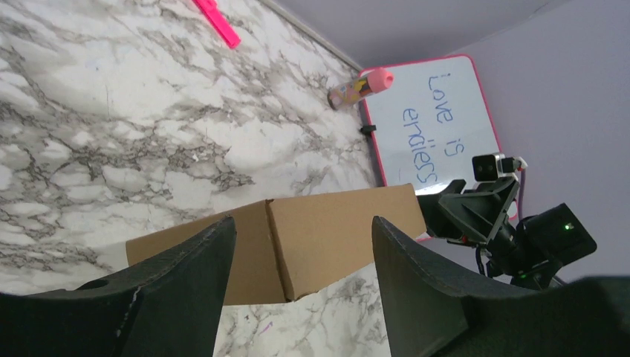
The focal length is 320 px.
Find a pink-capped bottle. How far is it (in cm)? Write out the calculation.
Pixel: (374, 82)
Edges: (328, 103), (392, 74)
Size in the image = √((392 − 328)² + (103 − 74)²) = 70 px
Physical size ≈ 13.6 cm
Depth = focal length × physical size / size in the image = 320 × 13.6 / 70 = 62.2 cm
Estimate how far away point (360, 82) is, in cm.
61.9
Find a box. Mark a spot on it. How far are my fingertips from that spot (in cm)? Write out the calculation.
Where the fingertips would meet: pixel (302, 223), depth ≈ 14.9 cm
Box: pixel (302, 234), depth ≈ 20.4 cm
Forward = object depth − fingertip depth = 20.4 − 14.9 = 5.5 cm
Right of the fingertips ≈ -0.2 cm
Down from the fingertips ≈ 1.4 cm
Total distance = √(forward² + right² + down²) = √(5.5² + (-0.2)² + 1.4²) = 5.7 cm
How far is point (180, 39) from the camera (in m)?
0.39
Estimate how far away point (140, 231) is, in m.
0.30
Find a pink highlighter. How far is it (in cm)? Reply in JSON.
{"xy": [228, 35], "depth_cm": 45.6}
